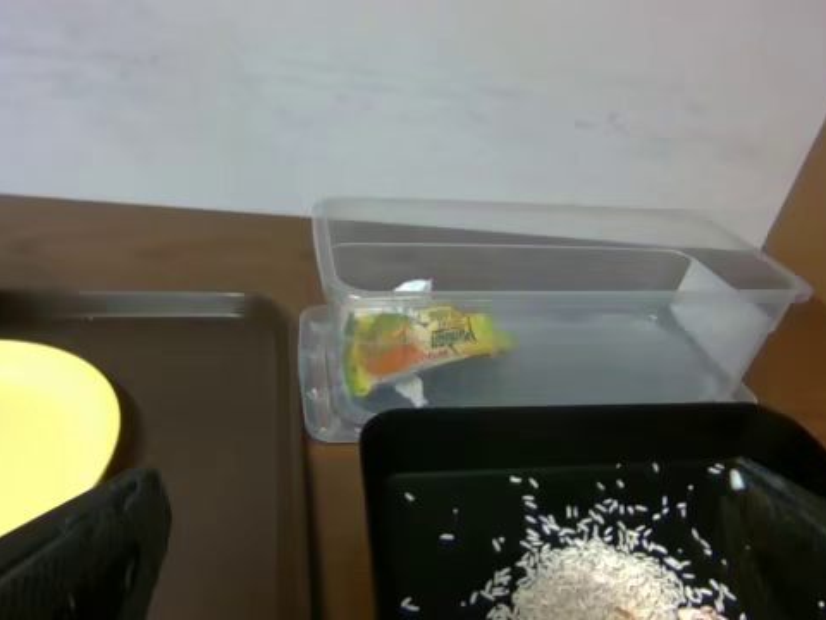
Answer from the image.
distance, fingertips to the yellow plate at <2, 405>:
32.5 cm
the black tray at <190, 350> offset from the jaw tips along pointing direction:
26.0 cm
lateral gap from the fingertips to the black tray at <190, 350>:
left by 16.7 cm
